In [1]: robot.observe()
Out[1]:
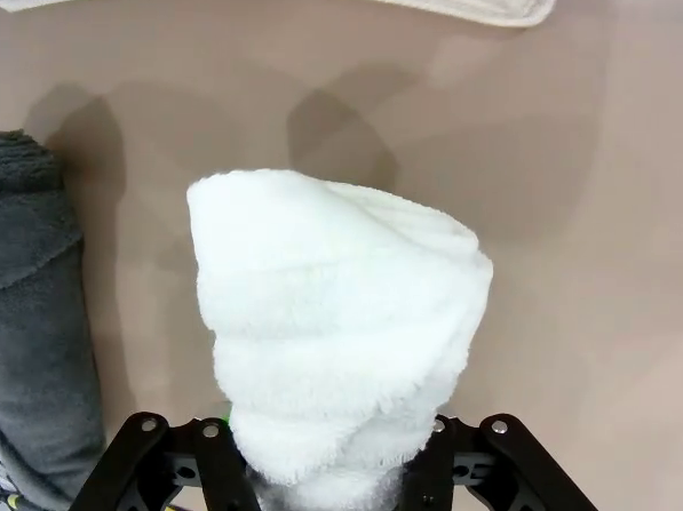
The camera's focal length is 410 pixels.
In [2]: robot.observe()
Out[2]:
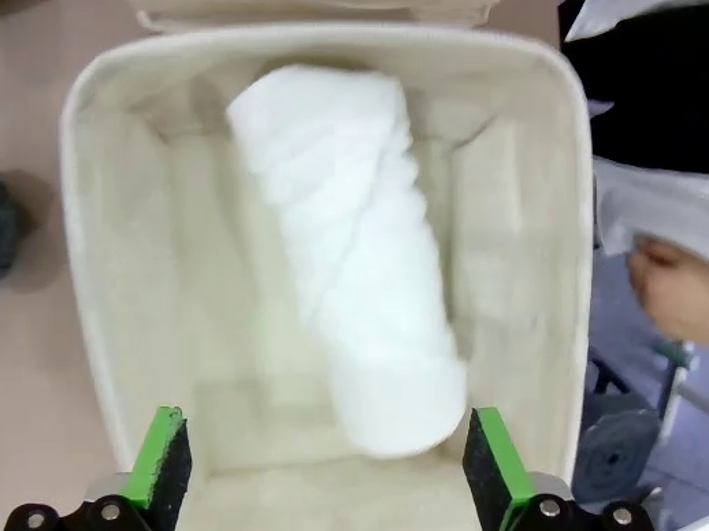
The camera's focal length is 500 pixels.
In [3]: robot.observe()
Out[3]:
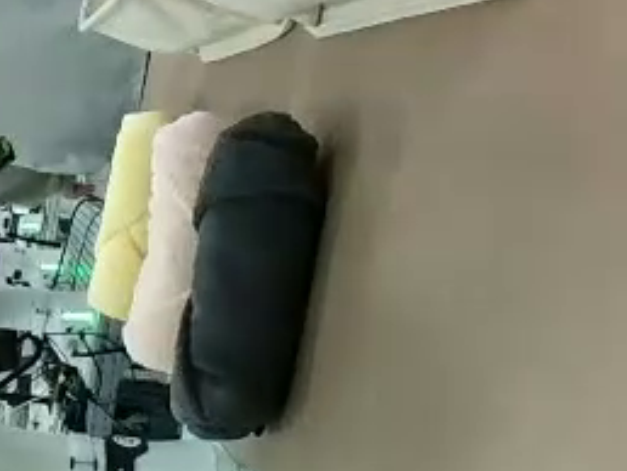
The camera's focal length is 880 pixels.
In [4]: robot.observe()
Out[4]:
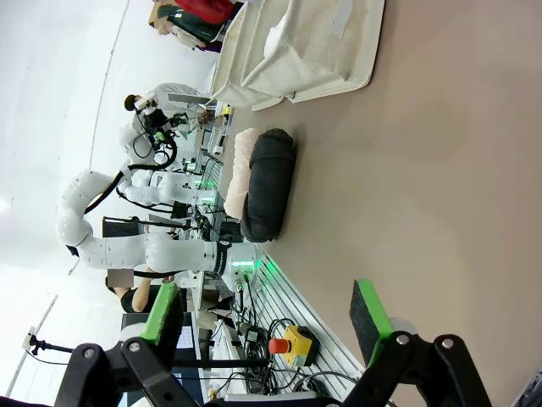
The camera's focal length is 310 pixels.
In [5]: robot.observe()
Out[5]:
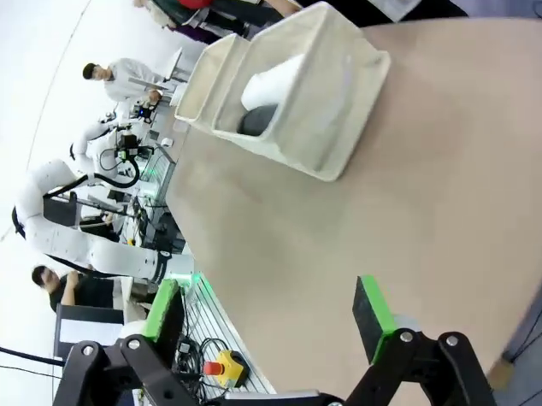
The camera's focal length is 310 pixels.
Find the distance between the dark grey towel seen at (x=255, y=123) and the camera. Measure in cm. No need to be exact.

58

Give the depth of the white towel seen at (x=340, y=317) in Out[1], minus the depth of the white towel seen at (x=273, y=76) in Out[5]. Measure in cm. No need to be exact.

-44

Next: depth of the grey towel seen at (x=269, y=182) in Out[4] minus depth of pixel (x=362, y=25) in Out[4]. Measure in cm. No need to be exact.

19

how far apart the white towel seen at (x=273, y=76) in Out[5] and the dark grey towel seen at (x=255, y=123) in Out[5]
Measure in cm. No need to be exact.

10

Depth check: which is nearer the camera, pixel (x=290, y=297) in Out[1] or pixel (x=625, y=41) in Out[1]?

pixel (x=290, y=297) in Out[1]

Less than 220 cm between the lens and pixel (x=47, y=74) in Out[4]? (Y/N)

N.

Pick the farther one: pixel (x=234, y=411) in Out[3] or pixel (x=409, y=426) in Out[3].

pixel (x=234, y=411) in Out[3]

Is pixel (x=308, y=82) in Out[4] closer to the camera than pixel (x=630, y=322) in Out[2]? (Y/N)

Y.

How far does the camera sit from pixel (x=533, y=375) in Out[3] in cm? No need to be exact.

35

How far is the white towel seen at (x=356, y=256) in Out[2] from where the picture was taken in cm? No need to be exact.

23

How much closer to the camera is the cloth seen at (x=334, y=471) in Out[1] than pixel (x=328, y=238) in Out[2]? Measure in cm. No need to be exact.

14

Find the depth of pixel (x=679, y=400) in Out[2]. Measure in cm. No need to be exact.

147

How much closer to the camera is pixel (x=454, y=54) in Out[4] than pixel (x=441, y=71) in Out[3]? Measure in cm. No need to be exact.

23

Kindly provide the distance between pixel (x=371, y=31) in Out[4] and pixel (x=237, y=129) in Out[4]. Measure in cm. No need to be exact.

78

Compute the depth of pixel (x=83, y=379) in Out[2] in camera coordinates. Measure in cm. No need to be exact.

30

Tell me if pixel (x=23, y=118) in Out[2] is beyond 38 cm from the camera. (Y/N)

N.

